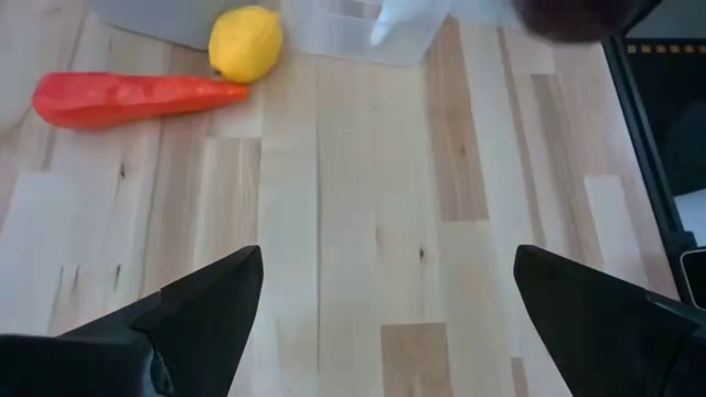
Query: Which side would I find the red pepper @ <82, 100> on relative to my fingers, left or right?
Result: I'm going with left.
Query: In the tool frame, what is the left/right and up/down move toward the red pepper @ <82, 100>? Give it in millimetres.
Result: Shift 204 millimetres left and 38 millimetres up.
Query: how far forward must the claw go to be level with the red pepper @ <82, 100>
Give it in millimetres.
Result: 161 millimetres in the pointing direction.
